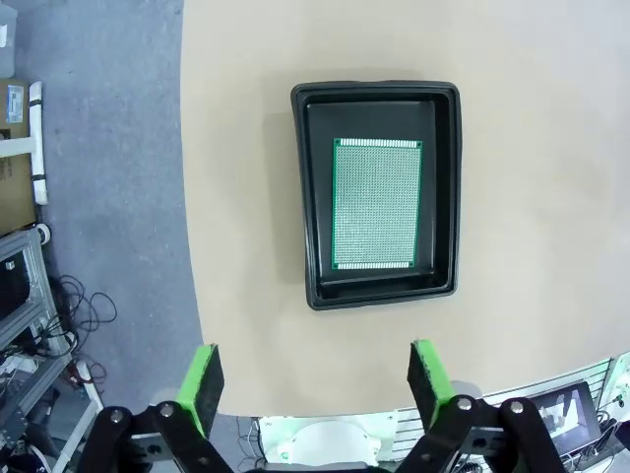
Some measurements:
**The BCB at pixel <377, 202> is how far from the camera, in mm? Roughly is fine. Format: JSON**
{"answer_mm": 313}

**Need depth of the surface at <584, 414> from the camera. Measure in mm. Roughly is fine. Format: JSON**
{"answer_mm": 548}

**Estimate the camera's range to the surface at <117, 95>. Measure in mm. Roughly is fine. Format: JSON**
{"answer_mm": 1032}

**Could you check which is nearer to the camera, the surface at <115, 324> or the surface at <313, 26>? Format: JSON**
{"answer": "surface at <313, 26>"}

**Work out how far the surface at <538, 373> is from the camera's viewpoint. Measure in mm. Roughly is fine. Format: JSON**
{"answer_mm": 397}

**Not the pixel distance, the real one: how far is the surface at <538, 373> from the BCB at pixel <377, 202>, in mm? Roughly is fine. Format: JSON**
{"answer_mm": 344}

